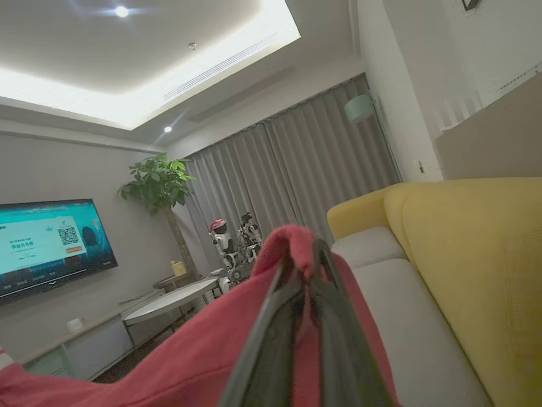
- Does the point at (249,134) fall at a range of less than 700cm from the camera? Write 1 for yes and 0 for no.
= 1
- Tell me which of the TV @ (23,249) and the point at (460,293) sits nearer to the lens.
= point at (460,293)
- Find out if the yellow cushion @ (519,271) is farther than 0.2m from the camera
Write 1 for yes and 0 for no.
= 1
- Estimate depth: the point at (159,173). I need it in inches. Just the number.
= 137.8
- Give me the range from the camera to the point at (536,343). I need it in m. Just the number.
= 0.327
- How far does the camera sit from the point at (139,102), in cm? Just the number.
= 359.9
